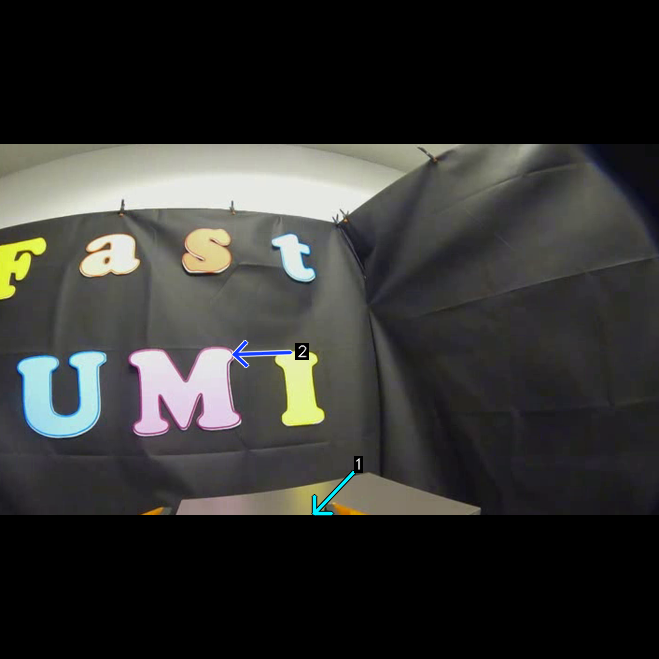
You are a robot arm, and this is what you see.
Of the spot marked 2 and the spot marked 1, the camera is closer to the spot marked 1.
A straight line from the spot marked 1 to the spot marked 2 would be 76.4 centimetres long.
